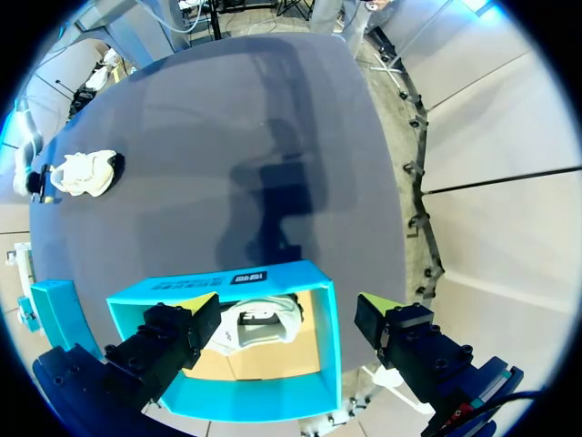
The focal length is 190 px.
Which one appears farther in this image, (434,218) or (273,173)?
(434,218)

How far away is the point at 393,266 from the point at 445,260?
121.5cm

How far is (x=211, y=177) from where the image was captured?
35.1cm

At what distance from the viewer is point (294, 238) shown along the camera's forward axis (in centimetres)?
36.7

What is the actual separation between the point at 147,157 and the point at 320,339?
54.2 cm

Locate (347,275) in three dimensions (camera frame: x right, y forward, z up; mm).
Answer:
(121, 379, -109)

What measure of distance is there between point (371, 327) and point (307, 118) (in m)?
0.40

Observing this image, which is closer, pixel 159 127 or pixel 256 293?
pixel 256 293

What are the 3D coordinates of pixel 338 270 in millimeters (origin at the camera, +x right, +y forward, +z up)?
(100, 376, -98)

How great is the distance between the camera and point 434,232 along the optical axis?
3.742 ft

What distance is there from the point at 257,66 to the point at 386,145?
37.4cm

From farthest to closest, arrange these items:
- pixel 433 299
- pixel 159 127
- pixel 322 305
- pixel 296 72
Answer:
pixel 433 299 → pixel 296 72 → pixel 159 127 → pixel 322 305

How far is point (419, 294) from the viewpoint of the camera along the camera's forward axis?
48.69 inches

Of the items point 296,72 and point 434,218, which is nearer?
point 296,72

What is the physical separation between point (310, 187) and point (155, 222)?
1.094 ft

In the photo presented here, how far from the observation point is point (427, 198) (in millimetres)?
1077

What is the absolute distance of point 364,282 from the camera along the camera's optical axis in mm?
383

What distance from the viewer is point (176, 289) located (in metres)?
0.26

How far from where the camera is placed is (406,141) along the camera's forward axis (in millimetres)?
1245

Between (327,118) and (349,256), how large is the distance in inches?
11.85

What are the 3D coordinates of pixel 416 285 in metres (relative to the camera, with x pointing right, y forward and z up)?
(1.016, 1.247, -0.501)

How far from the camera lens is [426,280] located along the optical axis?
1256 millimetres

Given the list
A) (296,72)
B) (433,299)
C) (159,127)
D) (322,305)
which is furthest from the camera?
(433,299)
